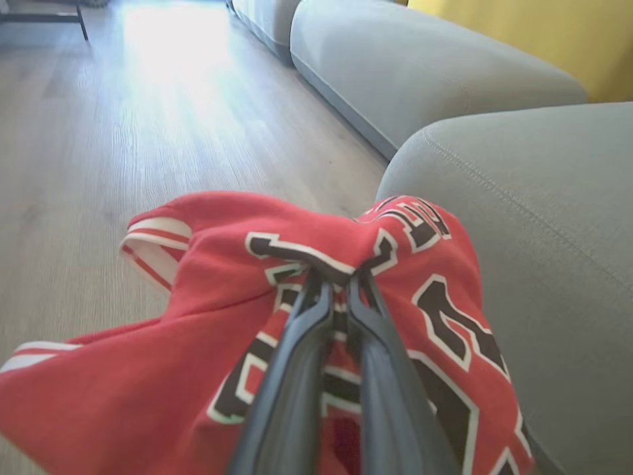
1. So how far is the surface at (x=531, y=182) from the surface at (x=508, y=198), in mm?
38 mm
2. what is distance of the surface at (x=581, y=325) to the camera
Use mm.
307 mm
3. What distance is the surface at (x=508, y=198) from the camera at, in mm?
379 mm
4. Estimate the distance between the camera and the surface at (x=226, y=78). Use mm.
1454 mm
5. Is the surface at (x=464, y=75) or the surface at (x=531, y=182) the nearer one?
The surface at (x=531, y=182)
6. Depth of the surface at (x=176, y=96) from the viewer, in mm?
1273 mm
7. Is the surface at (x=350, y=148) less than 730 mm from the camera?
Nope
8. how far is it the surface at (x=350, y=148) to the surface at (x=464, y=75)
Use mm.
447 mm
